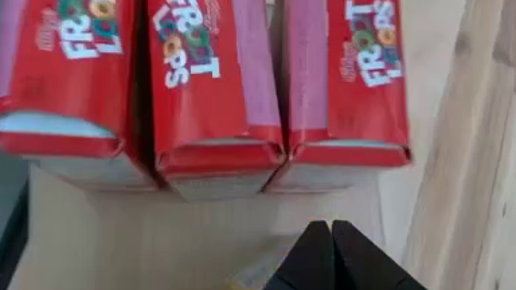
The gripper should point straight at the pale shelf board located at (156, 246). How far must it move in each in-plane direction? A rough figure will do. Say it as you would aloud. Eight centimetres left, then seven centimetres down.
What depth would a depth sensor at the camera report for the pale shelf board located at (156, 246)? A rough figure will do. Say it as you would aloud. Twenty-three centimetres.
